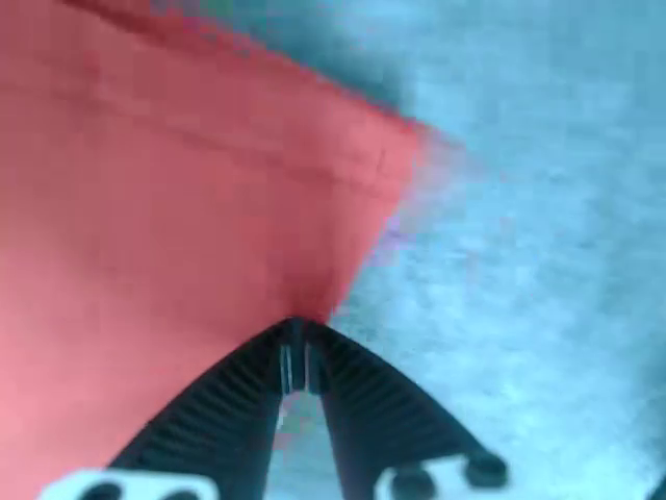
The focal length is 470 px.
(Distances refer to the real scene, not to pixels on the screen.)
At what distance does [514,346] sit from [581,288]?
2.8 cm

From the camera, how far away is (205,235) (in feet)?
0.408

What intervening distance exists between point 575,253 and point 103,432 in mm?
158

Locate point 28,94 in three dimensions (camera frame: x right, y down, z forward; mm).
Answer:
(-69, -36, 107)

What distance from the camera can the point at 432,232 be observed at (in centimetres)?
13.6

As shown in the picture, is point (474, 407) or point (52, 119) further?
point (474, 407)

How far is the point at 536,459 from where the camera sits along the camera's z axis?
0.607ft

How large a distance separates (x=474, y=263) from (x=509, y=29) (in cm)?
6.3

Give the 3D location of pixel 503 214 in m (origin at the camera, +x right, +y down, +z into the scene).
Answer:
(0.049, -0.011, 0.134)

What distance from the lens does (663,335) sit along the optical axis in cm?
15.8

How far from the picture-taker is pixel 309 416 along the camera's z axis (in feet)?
0.552

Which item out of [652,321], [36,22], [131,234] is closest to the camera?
[36,22]

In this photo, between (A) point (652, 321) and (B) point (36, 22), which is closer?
(B) point (36, 22)

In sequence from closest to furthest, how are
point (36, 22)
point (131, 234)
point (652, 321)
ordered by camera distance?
point (36, 22)
point (131, 234)
point (652, 321)

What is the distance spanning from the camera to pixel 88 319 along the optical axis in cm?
13.4

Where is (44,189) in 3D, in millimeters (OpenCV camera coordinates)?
(-71, -15, 117)

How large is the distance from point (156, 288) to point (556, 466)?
0.548ft

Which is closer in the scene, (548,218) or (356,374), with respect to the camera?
(356,374)

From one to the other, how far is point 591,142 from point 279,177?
0.273 feet

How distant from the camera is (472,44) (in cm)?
11.3

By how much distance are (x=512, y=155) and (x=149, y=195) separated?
0.095 m

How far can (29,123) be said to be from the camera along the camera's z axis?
0.110m

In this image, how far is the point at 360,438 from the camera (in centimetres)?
8.9
